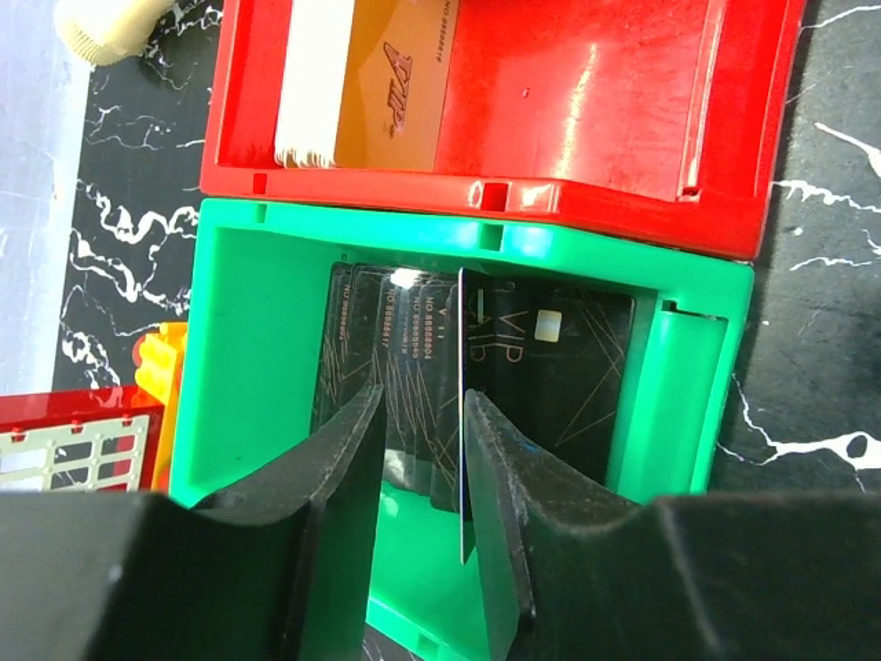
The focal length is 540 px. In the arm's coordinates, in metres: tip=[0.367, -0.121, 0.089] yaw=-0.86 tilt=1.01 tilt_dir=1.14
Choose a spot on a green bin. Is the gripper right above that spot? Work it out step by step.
Green bin: at (253, 371)
Where the gripper would land: (516, 385)
Gap right in the picture ≈ -0.100 m
Gap up in the picture ≈ 0.003 m
Picture right, in the arm's axes = (cos(yaw), sin(yaw)) = (cos(-0.86), sin(-0.86)) = (0.652, -0.758)
Picture up, in the arm's axes = (-sin(yaw), cos(yaw)) = (0.758, 0.652)
Move = gap right · picture right + gap up · picture up = -0.100 · (0.652, -0.758) + 0.003 · (0.758, 0.652) = (-0.063, 0.078) m
New position = tip + move = (0.367, -0.121) + (-0.063, 0.078) = (0.304, -0.043) m
Length of the move = √((-0.063)² + 0.078²) = 0.100 m
Lined up (within 0.02 m)? 0.100 ≥ 0.02, so no
